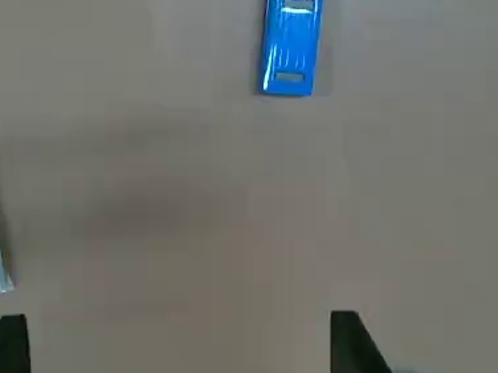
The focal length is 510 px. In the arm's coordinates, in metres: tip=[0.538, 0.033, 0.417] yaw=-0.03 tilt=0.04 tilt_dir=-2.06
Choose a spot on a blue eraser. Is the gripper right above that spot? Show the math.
Blue eraser: pixel (294, 7)
Where the gripper would land: (212, 128)
Offset right in the image ~ 0.083 m
Offset up in the image ~ 0.125 m
Image right, in the arm's axes = (cos(yaw), sin(yaw)) = (cos(-0.03), sin(-0.03)) = (1.000, -0.030)
Image up, in the arm's axes = (-sin(yaw), cos(yaw)) = (0.030, 1.000)
Move = offset right * image right + offset up * image up = 0.083 * (1.000, -0.030) + 0.125 * (0.030, 1.000) = (0.087, 0.123) m
New position = tip + move = (0.538, 0.033) + (0.087, 0.123) = (0.625, 0.156) m
Length of the move = sqrt(0.087**2 + 0.123**2) = 0.151 m
Lined up (within 0.02 m)? 0.151 >= 0.02, so no
